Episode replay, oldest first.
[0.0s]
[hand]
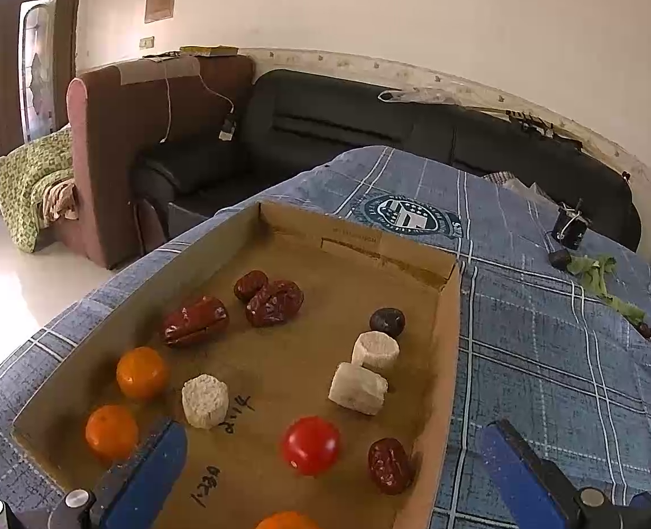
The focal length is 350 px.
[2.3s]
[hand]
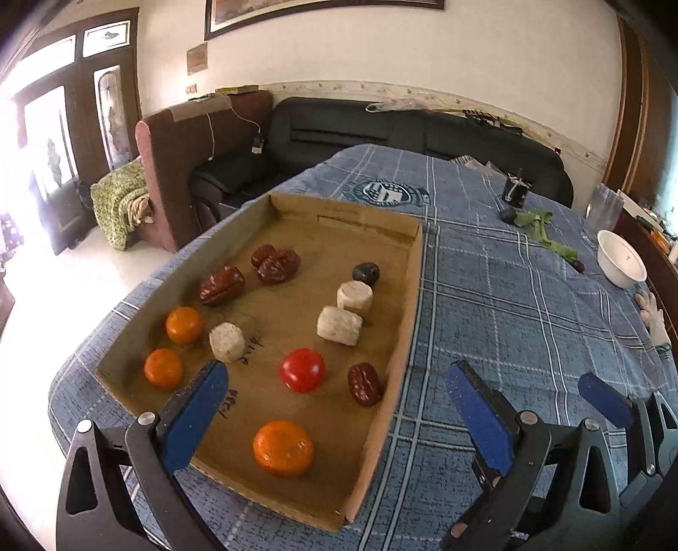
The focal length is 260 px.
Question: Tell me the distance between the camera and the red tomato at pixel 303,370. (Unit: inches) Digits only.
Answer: 6.4

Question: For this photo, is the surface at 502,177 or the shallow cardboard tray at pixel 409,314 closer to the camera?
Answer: shallow cardboard tray at pixel 409,314

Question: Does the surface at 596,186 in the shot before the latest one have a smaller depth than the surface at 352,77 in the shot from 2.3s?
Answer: yes

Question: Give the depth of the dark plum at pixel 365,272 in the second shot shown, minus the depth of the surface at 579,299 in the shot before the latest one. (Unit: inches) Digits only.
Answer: -3.9

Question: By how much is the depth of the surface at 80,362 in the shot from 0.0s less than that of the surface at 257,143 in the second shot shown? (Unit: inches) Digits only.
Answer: 48.7

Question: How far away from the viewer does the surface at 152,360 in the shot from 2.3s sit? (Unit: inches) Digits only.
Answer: 5.9

